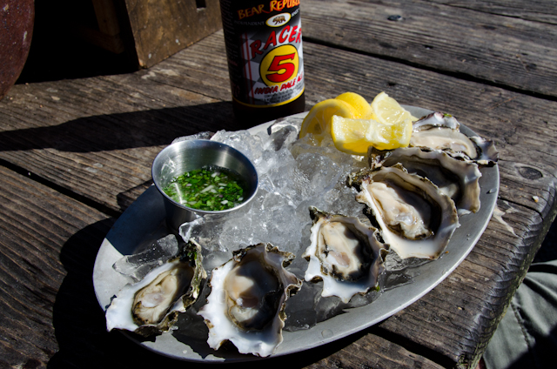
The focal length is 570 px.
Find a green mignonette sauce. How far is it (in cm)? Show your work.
Pixel: (206, 189)
Edge pixels: (164, 188), (243, 191)
Size in the image = √((243 - 164)² + (191 - 188)²) = 79 px
Actual size ≈ 5.7 cm
Distance = focal length × actual size / size in the image = 570 × 5.7 / 79 = 41.1 cm
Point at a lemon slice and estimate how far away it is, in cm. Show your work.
Pixel: (368, 134)
Edge pixels: (331, 134), (411, 134)
Size in the image = 411 - 331 = 80 px
Actual size ≈ 5.8 cm
Distance = focal length × actual size / size in the image = 570 × 5.8 / 80 = 41.3 cm
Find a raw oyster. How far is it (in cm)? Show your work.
Pixel: (250, 299)
Edge pixels: (233, 344), (271, 244)
Size in the image = √((271 - 233)² + (344 - 244)²) = 107 px
Actual size ≈ 6.4 cm
Distance = focal length × actual size / size in the image = 570 × 6.4 / 107 = 34.1 cm
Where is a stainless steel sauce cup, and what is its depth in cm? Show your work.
Pixel: (197, 160)
Edge pixels: (155, 183), (252, 164)
Size in the image = √((252 - 155)² + (183 - 164)²) = 99 px
Actual size ≈ 7.3 cm
Distance = focal length × actual size / size in the image = 570 × 7.3 / 99 = 42.0 cm
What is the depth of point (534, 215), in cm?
43.0
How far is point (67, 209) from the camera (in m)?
0.448
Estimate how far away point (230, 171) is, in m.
0.425
